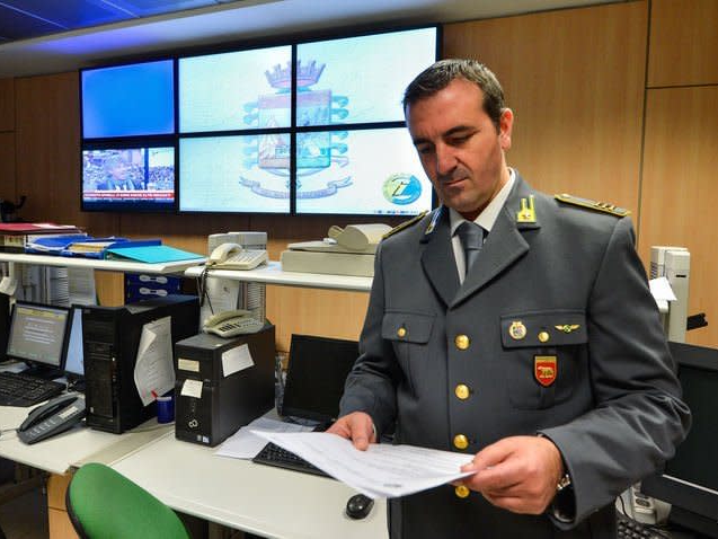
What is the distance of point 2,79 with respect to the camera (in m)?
4.36

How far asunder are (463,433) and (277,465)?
2.84ft

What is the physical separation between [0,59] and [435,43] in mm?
3257

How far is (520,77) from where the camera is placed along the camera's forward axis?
2870 millimetres

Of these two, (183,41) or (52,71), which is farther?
(52,71)

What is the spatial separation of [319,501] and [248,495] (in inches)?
7.7

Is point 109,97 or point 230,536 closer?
point 230,536

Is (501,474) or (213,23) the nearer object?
(501,474)

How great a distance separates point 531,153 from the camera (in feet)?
9.50

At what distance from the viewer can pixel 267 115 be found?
321 centimetres

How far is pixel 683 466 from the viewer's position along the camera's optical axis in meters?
1.14

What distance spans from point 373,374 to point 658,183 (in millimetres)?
2321

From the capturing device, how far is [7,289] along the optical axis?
2.57 metres

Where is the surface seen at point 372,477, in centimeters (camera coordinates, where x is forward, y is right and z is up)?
(69, 2, -28)

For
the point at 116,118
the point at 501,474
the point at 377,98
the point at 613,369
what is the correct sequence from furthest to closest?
1. the point at 116,118
2. the point at 377,98
3. the point at 613,369
4. the point at 501,474

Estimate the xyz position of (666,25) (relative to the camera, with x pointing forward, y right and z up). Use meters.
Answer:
(2.60, 1.54, 1.22)

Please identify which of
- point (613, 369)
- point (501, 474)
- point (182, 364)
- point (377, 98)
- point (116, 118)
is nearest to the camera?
point (501, 474)

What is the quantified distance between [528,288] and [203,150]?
2964 mm

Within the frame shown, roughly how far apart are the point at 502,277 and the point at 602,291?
0.52 feet

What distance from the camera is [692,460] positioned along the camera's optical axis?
1.13 m

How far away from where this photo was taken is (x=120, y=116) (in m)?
3.66

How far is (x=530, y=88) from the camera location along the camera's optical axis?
2.86 meters

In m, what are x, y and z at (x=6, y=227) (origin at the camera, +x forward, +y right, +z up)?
(2.29, -1.57, 0.19)
